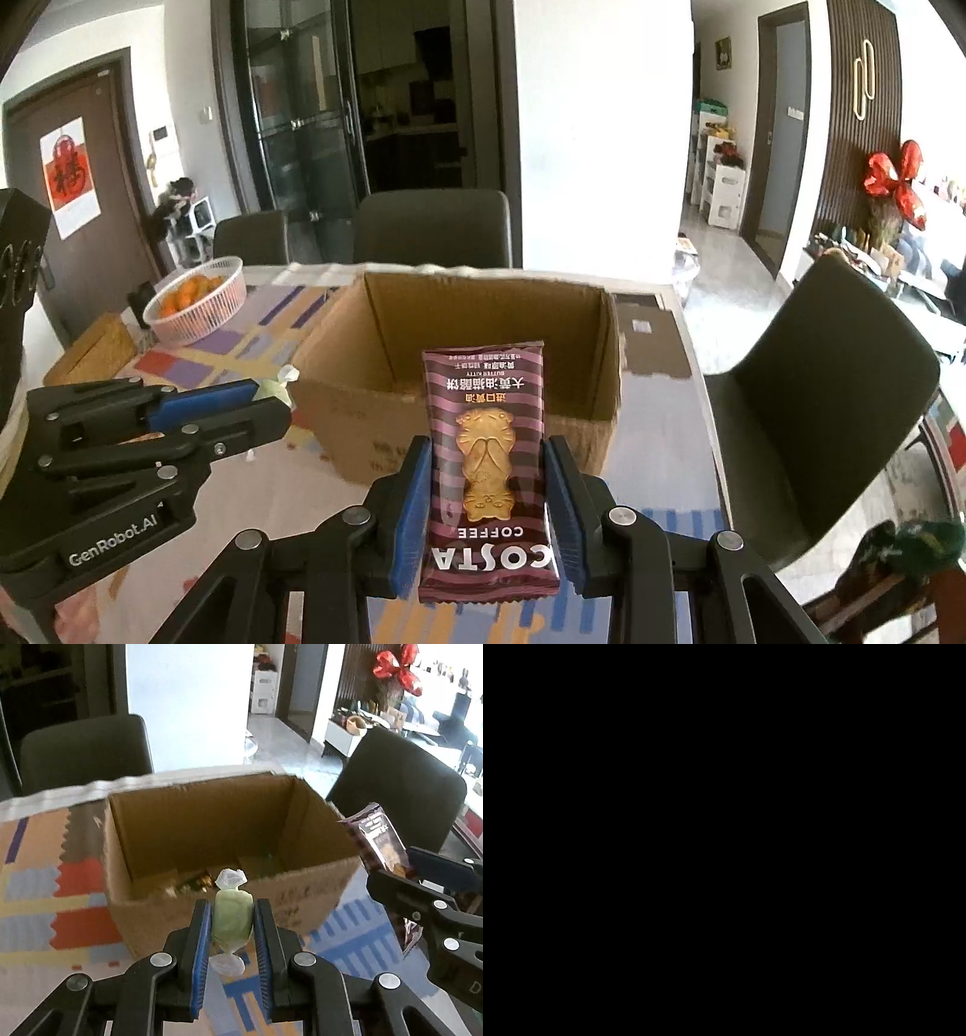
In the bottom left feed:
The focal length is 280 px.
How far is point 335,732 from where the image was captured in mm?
2205

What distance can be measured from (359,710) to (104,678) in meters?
2.024

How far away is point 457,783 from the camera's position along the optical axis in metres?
0.533

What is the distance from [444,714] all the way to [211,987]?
12.679ft

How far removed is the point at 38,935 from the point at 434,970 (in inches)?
16.10

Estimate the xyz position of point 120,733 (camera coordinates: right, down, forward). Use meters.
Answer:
(-0.308, -0.272, 0.629)

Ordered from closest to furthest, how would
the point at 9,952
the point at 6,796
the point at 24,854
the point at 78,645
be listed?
the point at 9,952, the point at 24,854, the point at 78,645, the point at 6,796

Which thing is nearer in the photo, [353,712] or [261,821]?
[261,821]

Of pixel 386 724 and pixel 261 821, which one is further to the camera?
pixel 386 724

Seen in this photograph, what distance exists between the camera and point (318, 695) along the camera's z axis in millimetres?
2396

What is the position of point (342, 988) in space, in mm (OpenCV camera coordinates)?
(27, 40, 64)

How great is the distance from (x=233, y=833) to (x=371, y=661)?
2562 mm

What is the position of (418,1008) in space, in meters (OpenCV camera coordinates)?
(0.047, 0.044, 0.052)

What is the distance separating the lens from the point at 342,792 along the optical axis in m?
0.814

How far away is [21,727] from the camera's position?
7.614 ft

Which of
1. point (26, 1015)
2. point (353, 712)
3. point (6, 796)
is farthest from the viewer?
point (353, 712)

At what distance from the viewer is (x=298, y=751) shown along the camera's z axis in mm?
2591

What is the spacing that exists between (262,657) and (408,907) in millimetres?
3798

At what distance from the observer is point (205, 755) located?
1.422m

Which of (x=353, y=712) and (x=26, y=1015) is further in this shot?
(x=353, y=712)

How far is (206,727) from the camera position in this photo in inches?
51.89

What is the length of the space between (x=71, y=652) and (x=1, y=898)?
137.4cm

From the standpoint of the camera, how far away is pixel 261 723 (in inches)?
122.91
